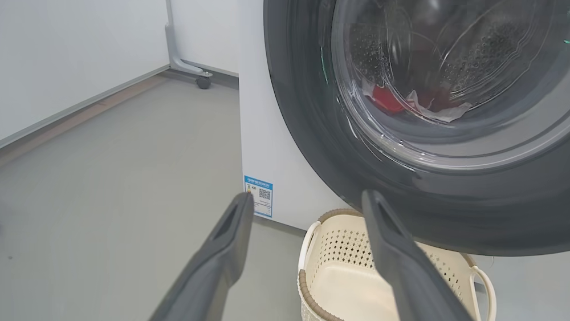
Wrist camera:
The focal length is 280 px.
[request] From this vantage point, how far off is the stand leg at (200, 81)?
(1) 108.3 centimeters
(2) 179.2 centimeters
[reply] 1
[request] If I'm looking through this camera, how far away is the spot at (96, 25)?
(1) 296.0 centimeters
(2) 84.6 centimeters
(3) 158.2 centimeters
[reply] 2
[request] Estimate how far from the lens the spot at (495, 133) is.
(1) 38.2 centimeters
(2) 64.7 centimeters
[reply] 1
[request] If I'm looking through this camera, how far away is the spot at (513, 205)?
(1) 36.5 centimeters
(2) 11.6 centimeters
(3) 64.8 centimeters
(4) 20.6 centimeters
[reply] 1
